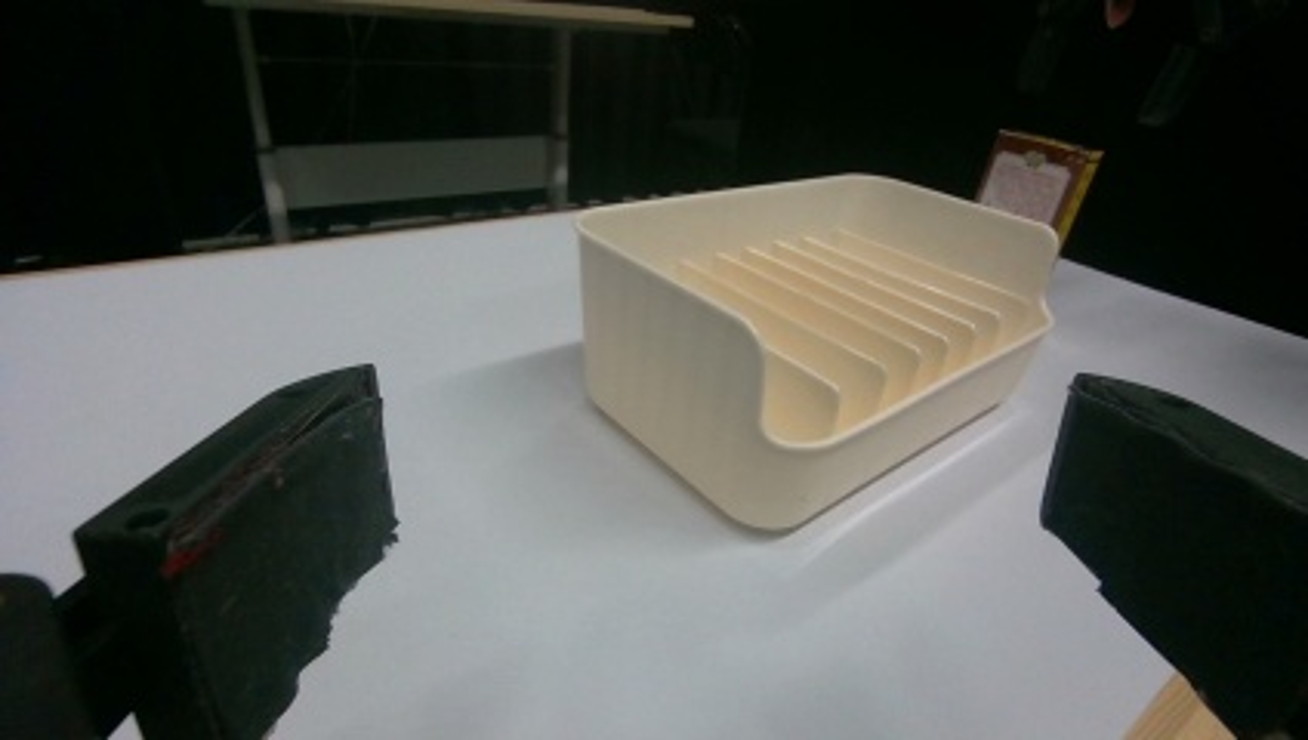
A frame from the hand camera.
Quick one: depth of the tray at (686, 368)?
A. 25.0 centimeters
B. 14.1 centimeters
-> A. 25.0 centimeters
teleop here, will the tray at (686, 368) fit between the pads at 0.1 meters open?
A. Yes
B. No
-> B. No
